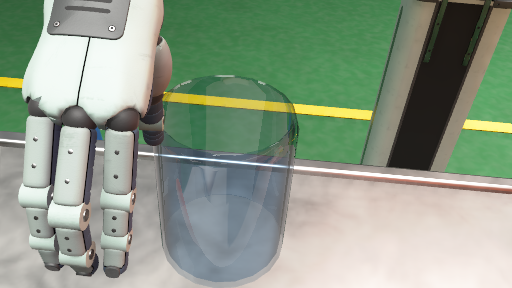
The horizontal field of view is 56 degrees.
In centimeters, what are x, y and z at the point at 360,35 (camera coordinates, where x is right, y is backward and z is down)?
(59.1, -273.0, -61.4)

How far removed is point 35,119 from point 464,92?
104.3cm

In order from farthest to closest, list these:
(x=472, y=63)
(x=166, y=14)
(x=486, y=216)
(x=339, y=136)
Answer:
1. (x=166, y=14)
2. (x=339, y=136)
3. (x=472, y=63)
4. (x=486, y=216)

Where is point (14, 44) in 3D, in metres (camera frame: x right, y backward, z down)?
(-1.205, -2.408, -0.497)

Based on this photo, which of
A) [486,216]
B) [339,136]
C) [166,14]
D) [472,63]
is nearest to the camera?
[486,216]

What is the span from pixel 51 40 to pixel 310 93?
2.051 meters

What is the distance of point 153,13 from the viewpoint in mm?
223

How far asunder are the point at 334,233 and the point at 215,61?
2.026 meters

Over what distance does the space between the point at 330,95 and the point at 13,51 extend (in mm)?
1549

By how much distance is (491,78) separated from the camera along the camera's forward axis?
7.995 ft

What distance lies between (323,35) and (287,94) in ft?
2.193

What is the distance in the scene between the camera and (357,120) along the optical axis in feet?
6.816

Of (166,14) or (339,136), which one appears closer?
(339,136)

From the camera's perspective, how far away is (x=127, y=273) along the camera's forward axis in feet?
1.329

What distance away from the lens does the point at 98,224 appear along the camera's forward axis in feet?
1.458

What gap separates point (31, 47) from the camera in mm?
2395

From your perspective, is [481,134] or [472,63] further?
[481,134]

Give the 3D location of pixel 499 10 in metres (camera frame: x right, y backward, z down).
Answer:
(0.483, -0.957, -0.265)

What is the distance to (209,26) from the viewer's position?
2.701m

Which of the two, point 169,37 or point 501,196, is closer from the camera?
point 501,196

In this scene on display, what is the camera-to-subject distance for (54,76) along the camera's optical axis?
0.667 ft

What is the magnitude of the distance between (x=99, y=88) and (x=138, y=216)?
273 millimetres

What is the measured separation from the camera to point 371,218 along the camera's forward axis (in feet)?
1.547
